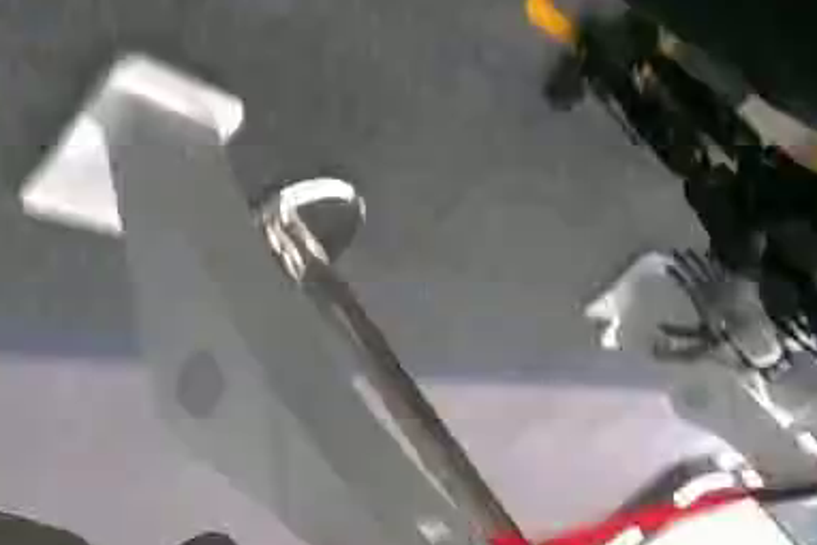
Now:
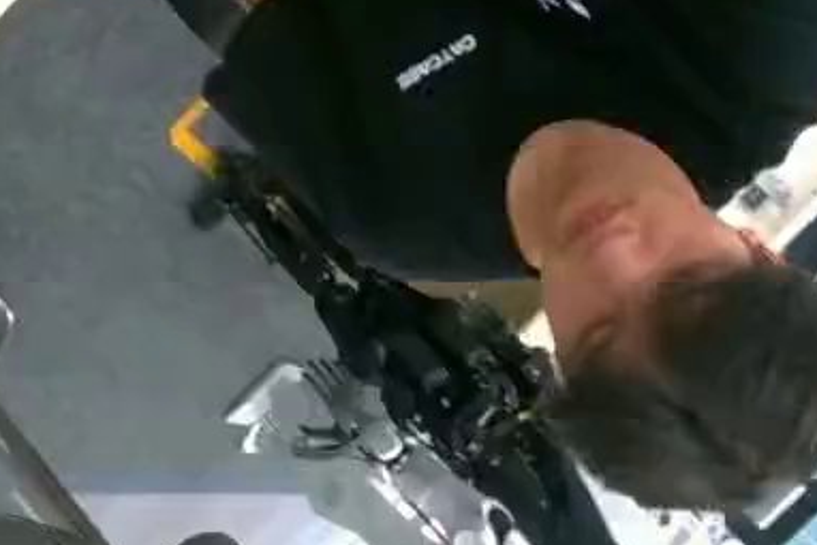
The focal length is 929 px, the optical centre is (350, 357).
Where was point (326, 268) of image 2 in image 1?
[699, 147]
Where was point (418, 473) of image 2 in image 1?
[800, 383]
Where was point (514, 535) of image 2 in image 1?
out of view
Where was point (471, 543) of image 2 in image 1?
out of view
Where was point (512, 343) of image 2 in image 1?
out of view
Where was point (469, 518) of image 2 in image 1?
out of view
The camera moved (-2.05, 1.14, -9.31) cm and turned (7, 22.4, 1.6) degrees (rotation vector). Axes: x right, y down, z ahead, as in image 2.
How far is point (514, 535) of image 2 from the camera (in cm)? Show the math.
In image 1: out of view, so can't triangulate
Depth ~ 162.2 cm
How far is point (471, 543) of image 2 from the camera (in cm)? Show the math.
In image 1: out of view, so can't triangulate
Depth ~ 158.7 cm
